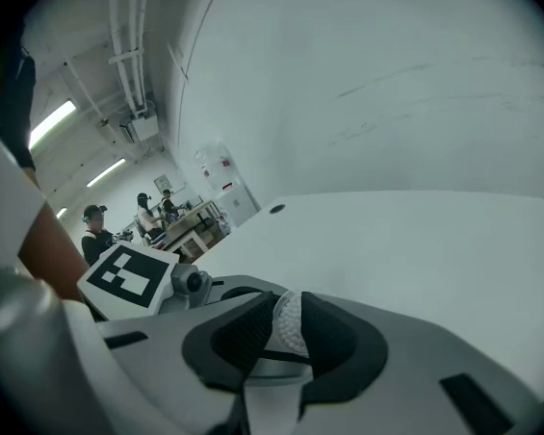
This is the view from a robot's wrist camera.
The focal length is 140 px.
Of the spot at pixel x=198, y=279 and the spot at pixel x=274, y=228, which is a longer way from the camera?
The spot at pixel x=274, y=228.

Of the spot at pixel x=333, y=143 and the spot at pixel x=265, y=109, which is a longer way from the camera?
The spot at pixel x=265, y=109.

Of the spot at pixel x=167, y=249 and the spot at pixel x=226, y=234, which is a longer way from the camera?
The spot at pixel x=226, y=234.

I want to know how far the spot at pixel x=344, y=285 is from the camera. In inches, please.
7.8 in.

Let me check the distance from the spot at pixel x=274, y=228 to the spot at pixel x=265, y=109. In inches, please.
26.5 in.

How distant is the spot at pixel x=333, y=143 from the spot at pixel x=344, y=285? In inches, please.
22.6 in.

